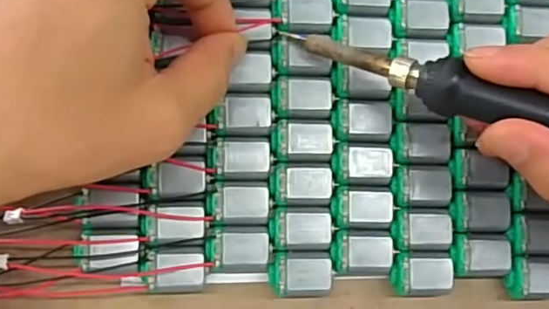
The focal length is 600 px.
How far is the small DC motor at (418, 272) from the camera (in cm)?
26.9
